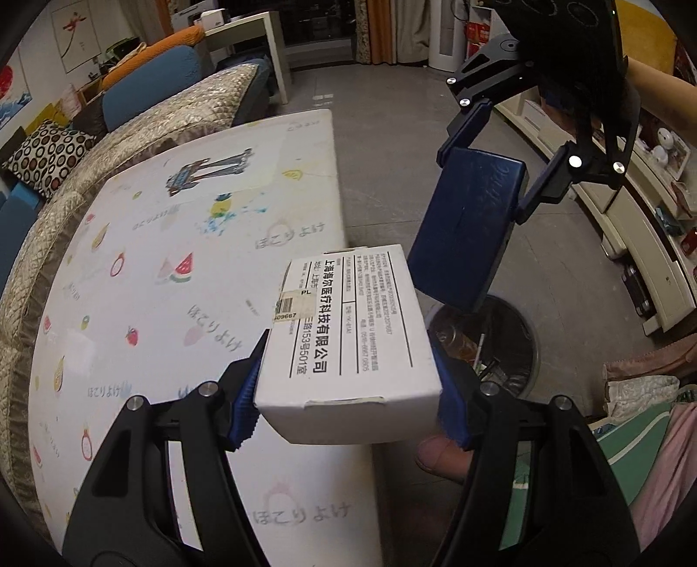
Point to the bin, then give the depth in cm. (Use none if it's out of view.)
(x=519, y=345), 43.9 cm
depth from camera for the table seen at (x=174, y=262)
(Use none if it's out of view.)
30.2 cm
